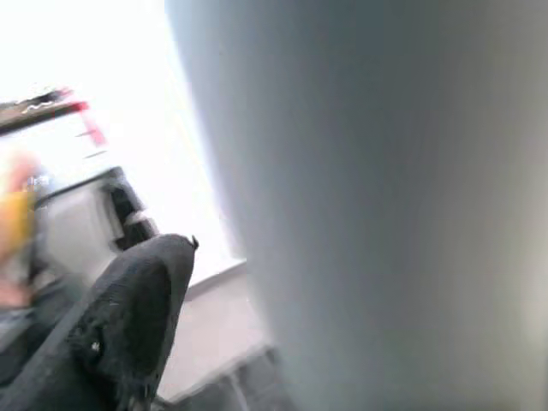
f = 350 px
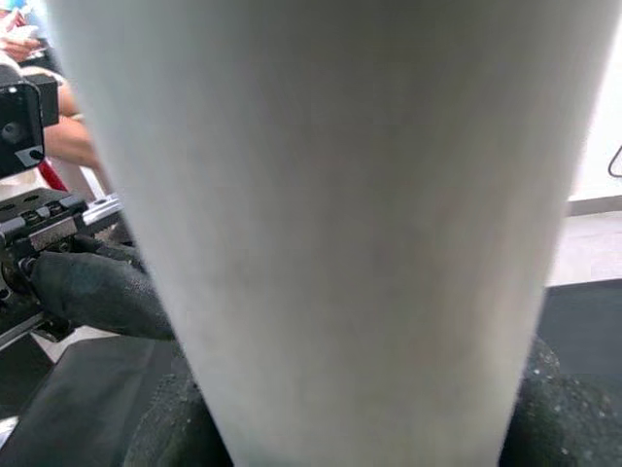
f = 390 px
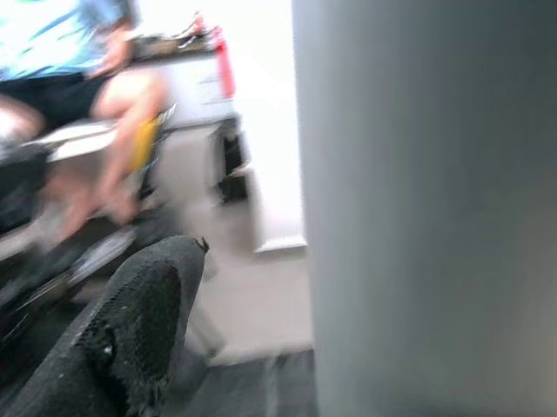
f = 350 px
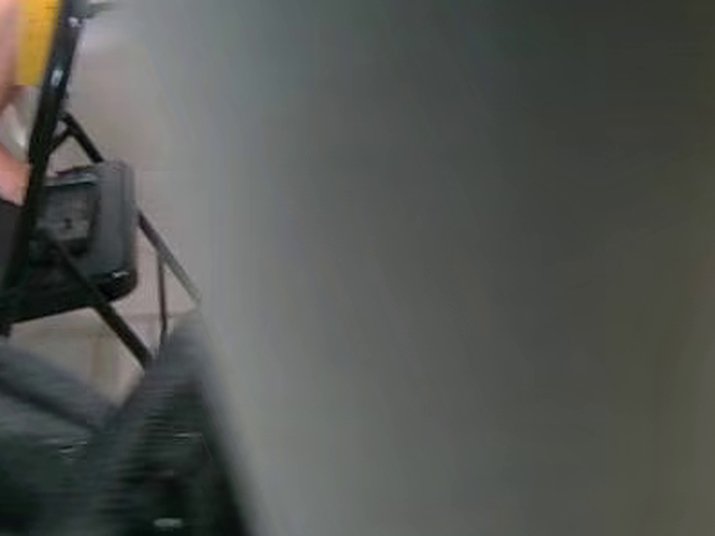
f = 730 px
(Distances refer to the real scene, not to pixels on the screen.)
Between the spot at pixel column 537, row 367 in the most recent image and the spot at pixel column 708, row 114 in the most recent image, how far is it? Around 2.2 centimeters.
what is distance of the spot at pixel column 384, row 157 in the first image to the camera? It's 4.3 centimeters away.
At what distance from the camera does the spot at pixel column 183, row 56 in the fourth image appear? Around 5.2 centimeters.
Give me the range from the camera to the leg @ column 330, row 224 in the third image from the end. The leg @ column 330, row 224 in the third image from the end sits about 4.6 centimeters away.
